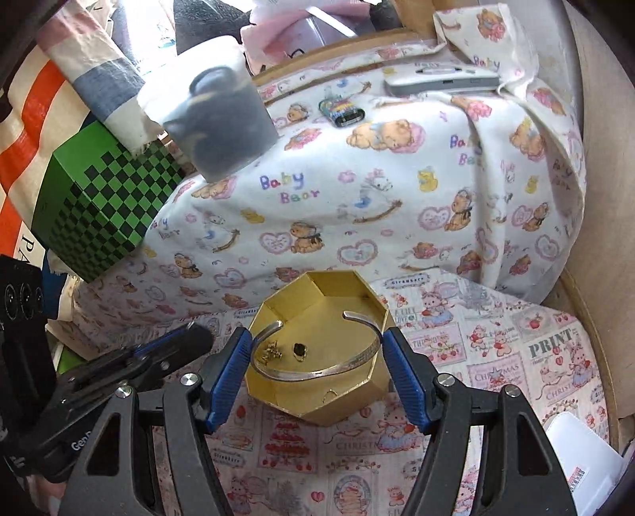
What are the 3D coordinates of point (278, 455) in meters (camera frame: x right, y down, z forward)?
(-0.032, 0.153, 0.153)

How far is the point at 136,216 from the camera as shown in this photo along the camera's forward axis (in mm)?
185

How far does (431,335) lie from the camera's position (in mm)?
179

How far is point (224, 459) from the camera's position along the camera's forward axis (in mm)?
159

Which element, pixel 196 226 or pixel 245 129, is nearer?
pixel 245 129

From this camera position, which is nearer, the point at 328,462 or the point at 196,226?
the point at 328,462

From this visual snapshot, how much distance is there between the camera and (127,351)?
0.122 m

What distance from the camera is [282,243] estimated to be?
207 mm

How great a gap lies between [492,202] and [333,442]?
0.211 metres

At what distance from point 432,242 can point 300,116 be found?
0.571ft

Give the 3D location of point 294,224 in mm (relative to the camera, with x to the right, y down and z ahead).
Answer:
(-18, -34, 188)

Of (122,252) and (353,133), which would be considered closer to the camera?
(353,133)

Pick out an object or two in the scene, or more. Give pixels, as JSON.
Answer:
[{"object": "gold octagonal box", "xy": [349, 389]}, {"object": "dark-stoned ring", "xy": [299, 349]}, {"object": "silver open bangle", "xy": [310, 373]}]

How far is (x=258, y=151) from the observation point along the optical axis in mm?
169

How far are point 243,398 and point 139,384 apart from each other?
13.4cm

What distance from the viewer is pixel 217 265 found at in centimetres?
22.8

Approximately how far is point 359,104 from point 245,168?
95mm

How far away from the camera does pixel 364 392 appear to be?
0.135 metres
